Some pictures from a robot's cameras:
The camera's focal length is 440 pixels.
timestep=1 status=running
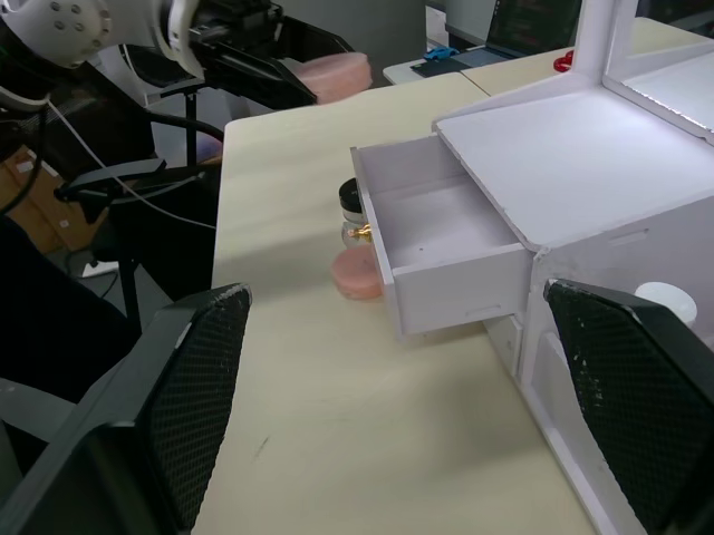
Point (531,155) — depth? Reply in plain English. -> In camera coordinates, point (531,155) has a depth of 267 mm.
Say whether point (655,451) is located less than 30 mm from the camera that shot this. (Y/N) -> N
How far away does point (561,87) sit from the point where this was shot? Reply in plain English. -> Seen from the camera, point (561,87) lies at a depth of 321 mm.
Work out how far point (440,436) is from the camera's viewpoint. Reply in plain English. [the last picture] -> Relative to the camera, point (440,436) sits at a depth of 268 mm.
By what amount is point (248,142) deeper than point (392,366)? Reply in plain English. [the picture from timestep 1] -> Along the viewing axis, point (248,142) lies beyond point (392,366) by 347 mm.
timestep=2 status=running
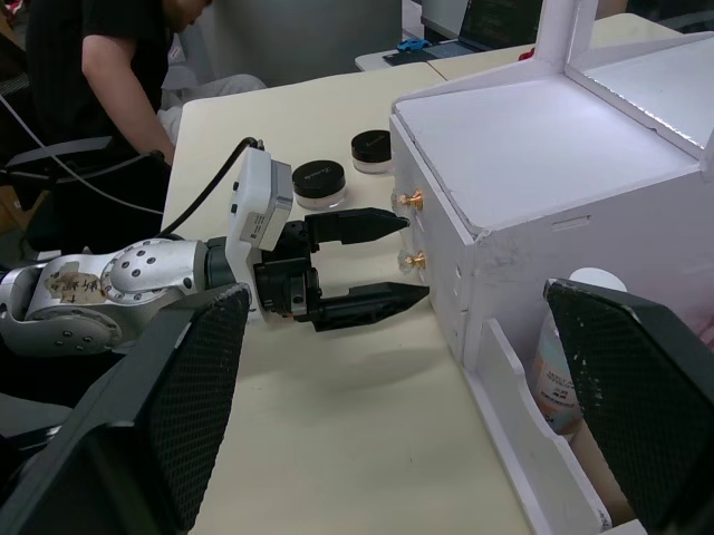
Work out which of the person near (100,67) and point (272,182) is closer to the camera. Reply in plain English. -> When the person near (100,67) and point (272,182) are compared by distance to the camera, the closer is point (272,182).
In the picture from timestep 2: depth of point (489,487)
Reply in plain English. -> The distance between the camera and point (489,487) comes out to 232 mm.
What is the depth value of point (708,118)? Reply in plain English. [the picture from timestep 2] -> In camera coordinates, point (708,118) has a depth of 226 mm.
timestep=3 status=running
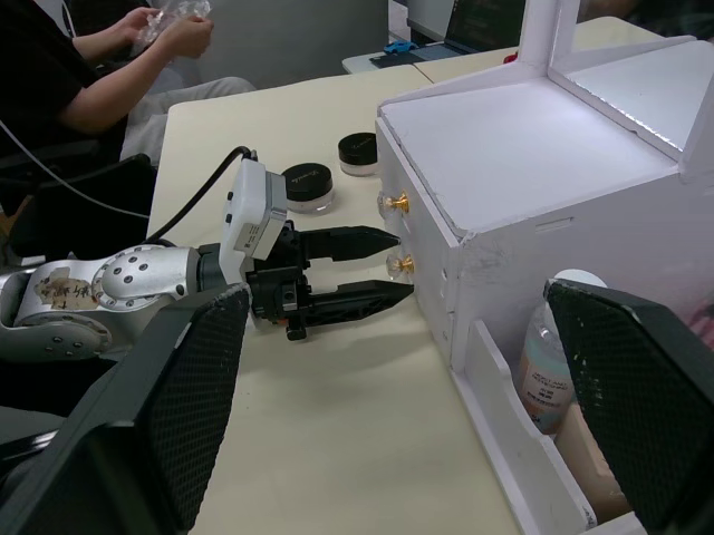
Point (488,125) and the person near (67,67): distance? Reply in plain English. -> From point (488,125) to the person near (67,67) it is 950 mm.
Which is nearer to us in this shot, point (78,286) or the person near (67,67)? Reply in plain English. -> Of the person near (67,67) and point (78,286), the one nearer the lens is point (78,286).
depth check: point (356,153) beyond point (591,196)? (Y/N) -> Y
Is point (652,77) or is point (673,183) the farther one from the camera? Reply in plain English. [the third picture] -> Looking at point (652,77) and point (673,183), the one further back is point (652,77).
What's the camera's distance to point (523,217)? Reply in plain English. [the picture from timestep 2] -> Measured from the camera, point (523,217) is 200 mm away.
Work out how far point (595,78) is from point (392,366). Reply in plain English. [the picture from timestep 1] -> The distance of point (595,78) from point (392,366) is about 258 mm.
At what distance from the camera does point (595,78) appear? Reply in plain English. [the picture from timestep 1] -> The distance between the lens and point (595,78) is 319 mm.
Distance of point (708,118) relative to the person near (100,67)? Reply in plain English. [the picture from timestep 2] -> The straight-line distance between the person near (100,67) and point (708,118) is 958 mm.
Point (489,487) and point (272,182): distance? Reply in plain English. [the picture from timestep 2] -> Taking depth into account, point (489,487) and point (272,182) are 200 mm apart.
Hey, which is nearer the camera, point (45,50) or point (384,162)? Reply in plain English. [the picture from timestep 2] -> Of point (384,162) and point (45,50), the one nearer the lens is point (384,162).
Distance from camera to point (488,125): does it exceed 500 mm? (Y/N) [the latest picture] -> N
